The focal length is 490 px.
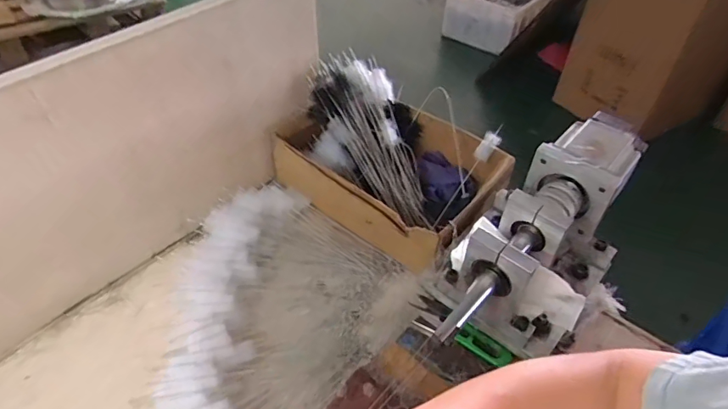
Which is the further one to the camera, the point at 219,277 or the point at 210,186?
the point at 210,186

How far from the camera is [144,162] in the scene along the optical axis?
0.547 m

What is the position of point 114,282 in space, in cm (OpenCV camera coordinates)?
(-30.3, 9.5, 59.3)

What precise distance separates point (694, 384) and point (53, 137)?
1.785 ft

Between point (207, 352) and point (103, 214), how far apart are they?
7.86 inches

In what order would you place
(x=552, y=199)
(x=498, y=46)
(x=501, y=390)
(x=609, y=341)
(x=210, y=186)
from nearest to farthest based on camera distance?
(x=501, y=390), (x=552, y=199), (x=609, y=341), (x=210, y=186), (x=498, y=46)

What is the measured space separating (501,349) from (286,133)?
1.321ft

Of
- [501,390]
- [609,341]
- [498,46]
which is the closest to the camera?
[501,390]

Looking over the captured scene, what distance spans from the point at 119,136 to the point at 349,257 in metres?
0.293

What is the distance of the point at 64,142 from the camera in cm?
47.4

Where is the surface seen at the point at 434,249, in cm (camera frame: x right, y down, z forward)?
(8.0, 5.1, 55.2)

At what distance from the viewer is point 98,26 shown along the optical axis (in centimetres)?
250.2

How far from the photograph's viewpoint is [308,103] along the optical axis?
69.1 cm

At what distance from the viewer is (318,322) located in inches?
22.01

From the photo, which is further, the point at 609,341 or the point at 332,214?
the point at 332,214

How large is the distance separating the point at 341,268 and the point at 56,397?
328mm

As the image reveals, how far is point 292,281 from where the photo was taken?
0.588 m

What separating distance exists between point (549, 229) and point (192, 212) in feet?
1.422

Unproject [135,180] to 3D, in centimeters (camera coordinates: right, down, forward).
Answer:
(-25.8, -2.7, 55.3)

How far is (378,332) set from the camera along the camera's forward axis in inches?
22.19

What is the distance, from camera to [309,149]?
27.73 inches

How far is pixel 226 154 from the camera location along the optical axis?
2.067 ft

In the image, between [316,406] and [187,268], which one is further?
[187,268]
